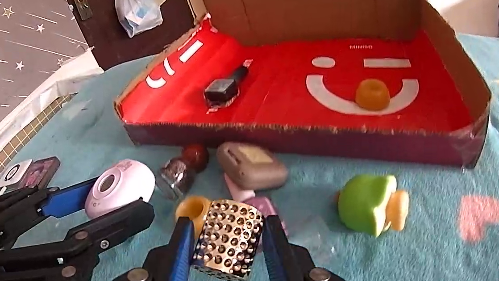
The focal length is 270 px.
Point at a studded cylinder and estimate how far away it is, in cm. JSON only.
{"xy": [226, 245], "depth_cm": 10.5}
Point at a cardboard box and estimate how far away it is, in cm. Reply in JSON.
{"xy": [318, 24], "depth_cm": 37.4}
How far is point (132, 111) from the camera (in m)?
0.309
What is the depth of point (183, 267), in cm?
9.0
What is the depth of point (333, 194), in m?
0.195
